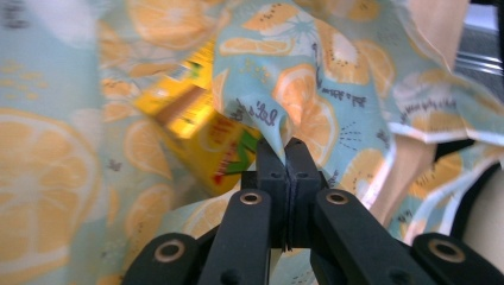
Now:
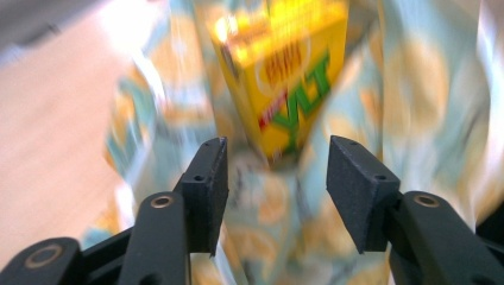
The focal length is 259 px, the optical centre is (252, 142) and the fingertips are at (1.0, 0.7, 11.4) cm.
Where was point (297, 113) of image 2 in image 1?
[247, 156]
